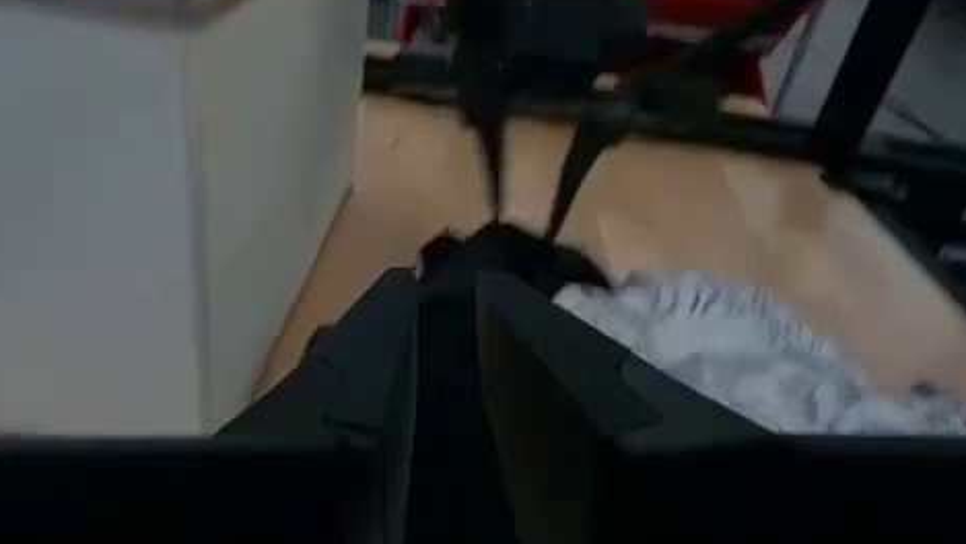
Query: fingertips to the box near (42, 155), forward component along the approach axis only? Give it in cm. No need to be exact.
Result: Estimated 9 cm.
Query: How much left-right adjustment before the fingers are lined up with the box near (42, 155)? Give it in cm. No need to be exact.
Result: 11 cm to the left.
